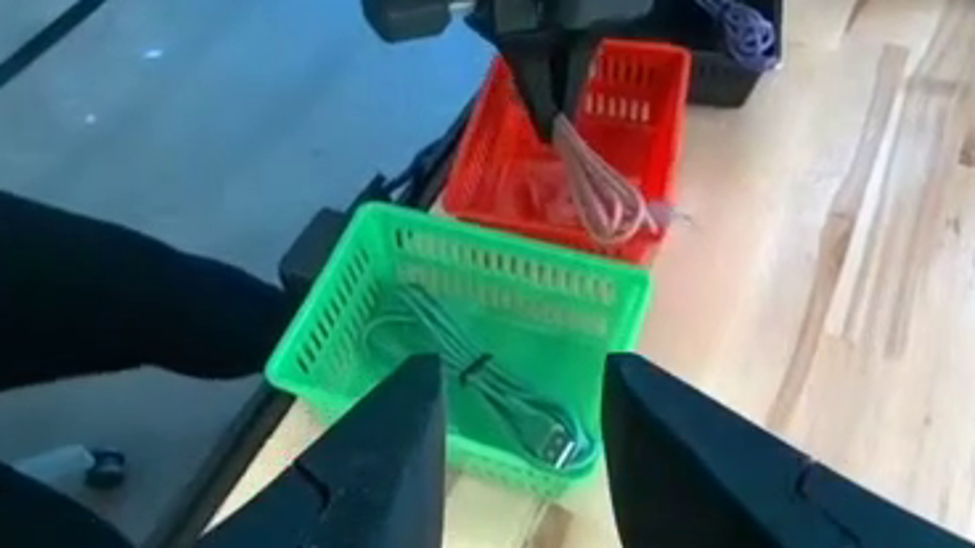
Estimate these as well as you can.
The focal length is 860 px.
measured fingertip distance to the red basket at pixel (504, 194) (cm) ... 41.5
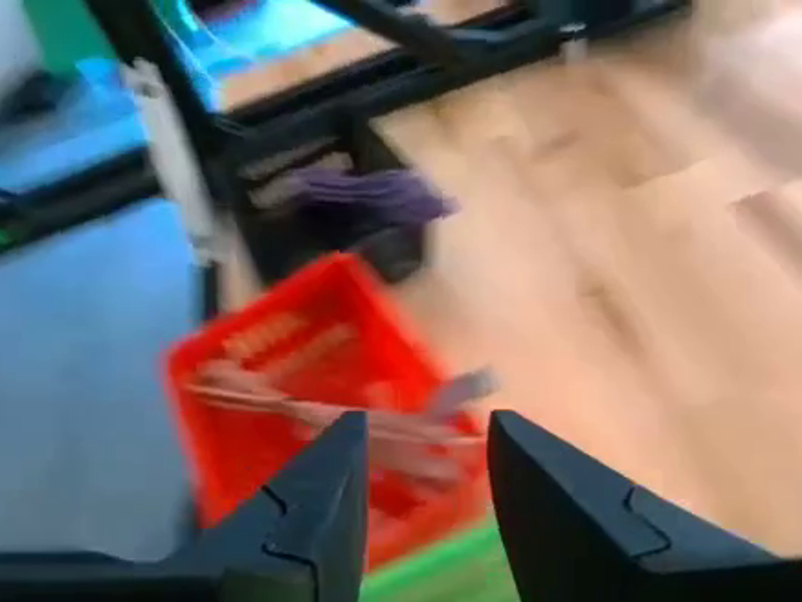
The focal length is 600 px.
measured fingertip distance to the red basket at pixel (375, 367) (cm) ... 21.6
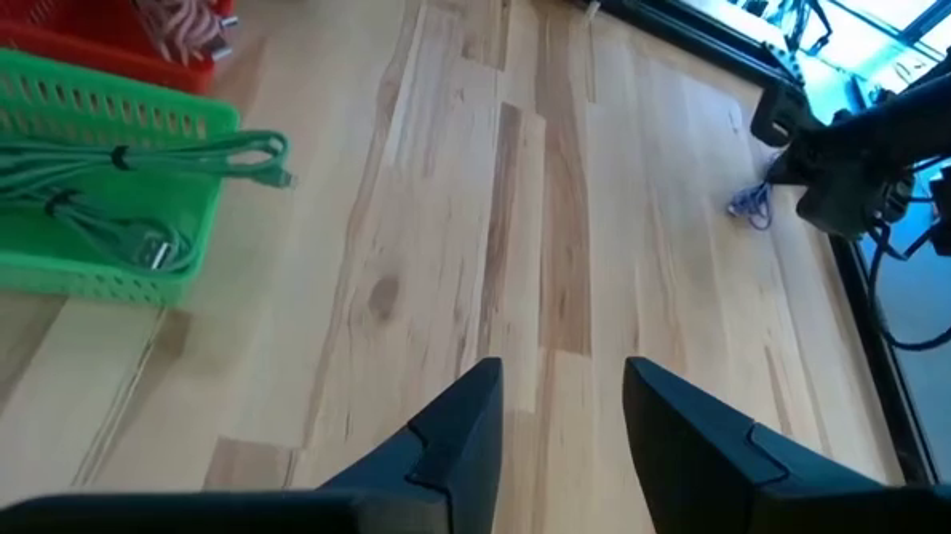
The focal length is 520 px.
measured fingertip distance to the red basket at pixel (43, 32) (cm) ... 32.4
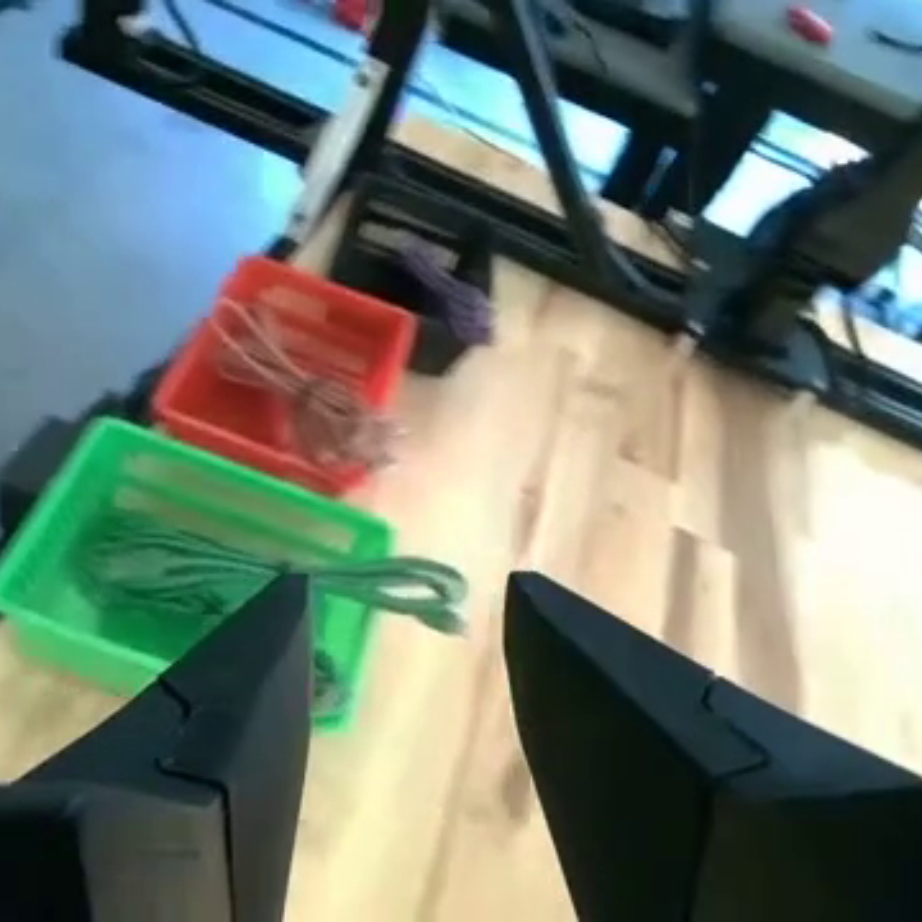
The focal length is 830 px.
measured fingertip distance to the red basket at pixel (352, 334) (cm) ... 42.3
